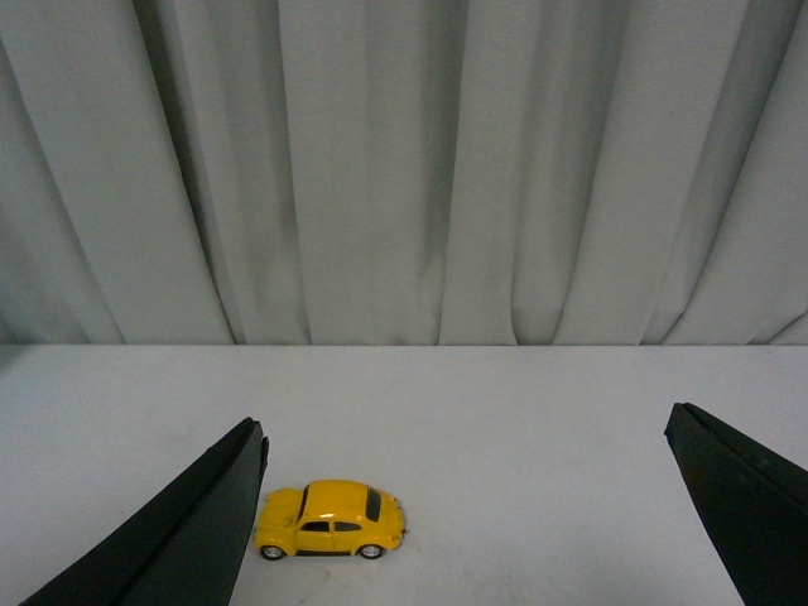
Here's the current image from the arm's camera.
### Figure out if the end effector must move up or down in its own image frame to point at the yellow beetle toy @ x=330, y=519.
Move down in the image.

### Along the gripper's pointing direction, how far is the fingertip plane from the yellow beetle toy @ x=330, y=519? Report lengths in mm.
I'd say 140 millimeters.

### The gripper needs to line up with the yellow beetle toy @ x=330, y=519; what side-to-side move does that take? Report lengths in mm.
57 millimeters to the left or so.

